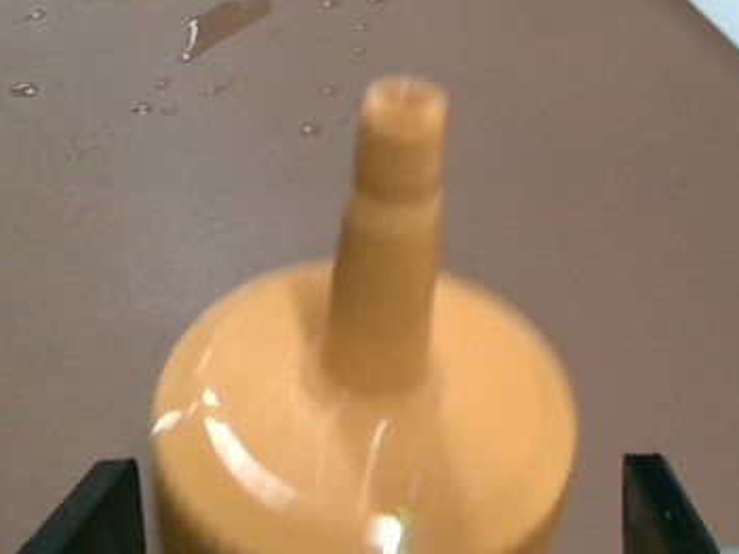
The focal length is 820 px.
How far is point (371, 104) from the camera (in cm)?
12.8
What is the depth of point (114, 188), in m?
0.338
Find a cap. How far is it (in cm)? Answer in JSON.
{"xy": [367, 451], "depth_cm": 13.1}
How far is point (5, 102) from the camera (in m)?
0.366
